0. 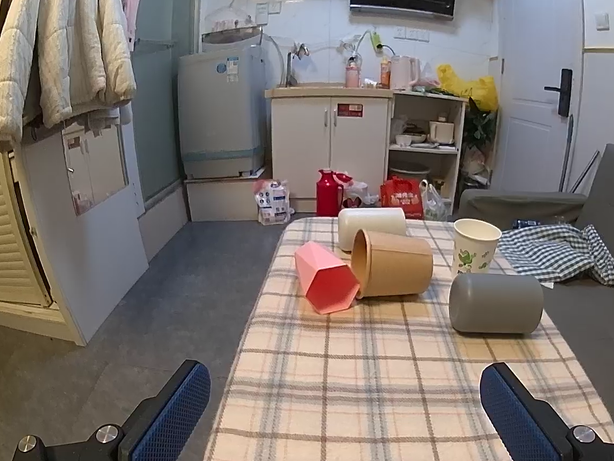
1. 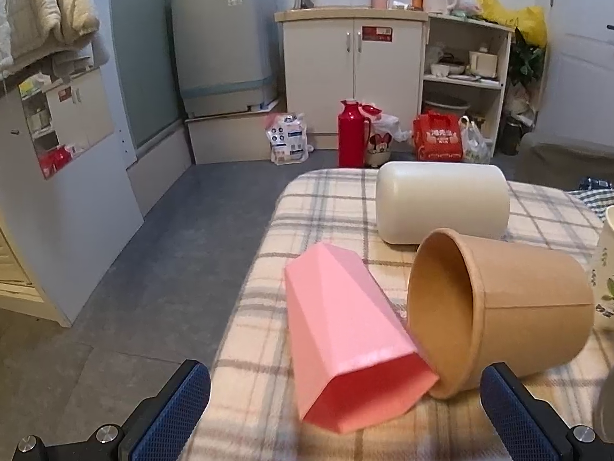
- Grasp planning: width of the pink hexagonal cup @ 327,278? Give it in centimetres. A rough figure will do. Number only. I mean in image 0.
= 6
